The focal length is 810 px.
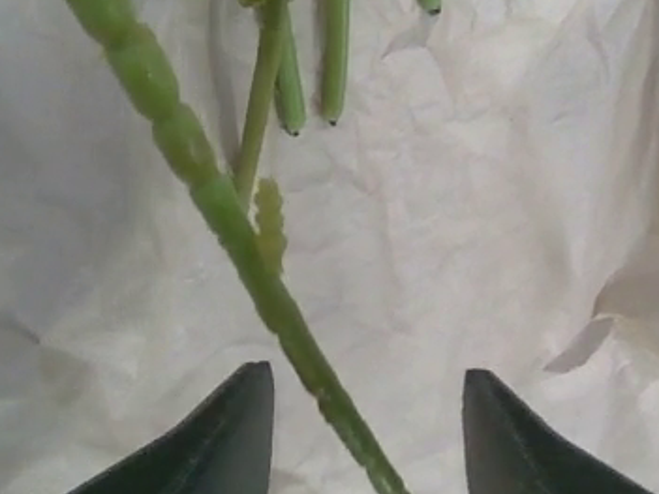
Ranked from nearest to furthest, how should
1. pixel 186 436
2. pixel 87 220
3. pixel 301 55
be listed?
1. pixel 186 436
2. pixel 87 220
3. pixel 301 55

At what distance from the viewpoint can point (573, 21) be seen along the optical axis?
8.88 inches

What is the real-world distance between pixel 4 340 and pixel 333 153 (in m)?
0.086

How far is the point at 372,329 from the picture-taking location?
0.226 meters

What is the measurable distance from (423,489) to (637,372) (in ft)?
0.348

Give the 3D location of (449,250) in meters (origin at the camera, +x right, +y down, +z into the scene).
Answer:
(0.036, 0.001, 0.237)

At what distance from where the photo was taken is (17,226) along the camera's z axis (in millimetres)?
143

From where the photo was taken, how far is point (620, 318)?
0.303m

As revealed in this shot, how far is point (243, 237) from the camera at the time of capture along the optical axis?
0.183 m

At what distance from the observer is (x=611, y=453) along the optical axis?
0.321 meters

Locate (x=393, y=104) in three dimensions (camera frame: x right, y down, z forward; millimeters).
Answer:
(16, -36, 203)

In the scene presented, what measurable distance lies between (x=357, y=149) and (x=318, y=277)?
0.033m

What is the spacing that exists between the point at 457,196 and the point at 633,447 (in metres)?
0.159

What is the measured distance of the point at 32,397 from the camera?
151 millimetres

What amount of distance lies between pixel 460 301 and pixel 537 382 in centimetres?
7.3

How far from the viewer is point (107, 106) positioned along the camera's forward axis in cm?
15.0

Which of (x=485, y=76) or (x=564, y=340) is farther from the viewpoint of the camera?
(x=564, y=340)

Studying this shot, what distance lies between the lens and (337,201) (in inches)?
7.91

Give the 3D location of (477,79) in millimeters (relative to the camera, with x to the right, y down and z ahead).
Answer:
(41, -45, 219)

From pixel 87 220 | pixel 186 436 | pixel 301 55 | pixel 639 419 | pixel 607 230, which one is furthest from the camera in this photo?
pixel 639 419

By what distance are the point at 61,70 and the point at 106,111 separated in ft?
0.037

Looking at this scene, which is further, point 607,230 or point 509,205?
point 607,230

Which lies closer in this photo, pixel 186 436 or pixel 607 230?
pixel 186 436
